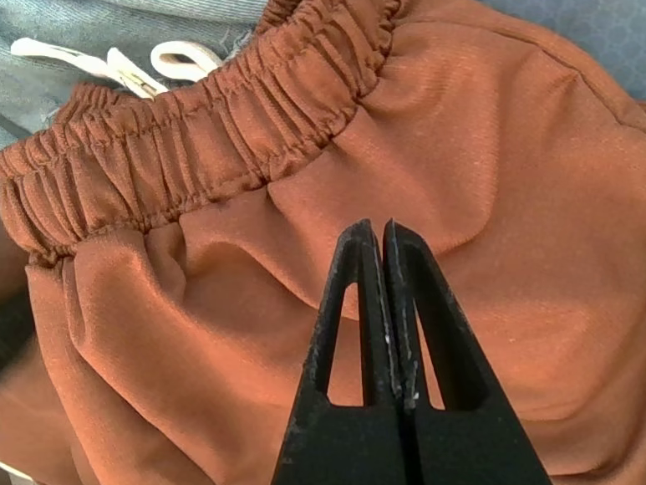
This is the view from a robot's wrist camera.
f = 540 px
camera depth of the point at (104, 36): 22.5 cm.
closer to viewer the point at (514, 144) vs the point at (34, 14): The point at (514, 144).
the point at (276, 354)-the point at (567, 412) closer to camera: The point at (276, 354).
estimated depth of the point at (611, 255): 18.4 cm.
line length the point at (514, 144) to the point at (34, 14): 19.8 cm.
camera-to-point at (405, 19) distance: 18.0 cm.
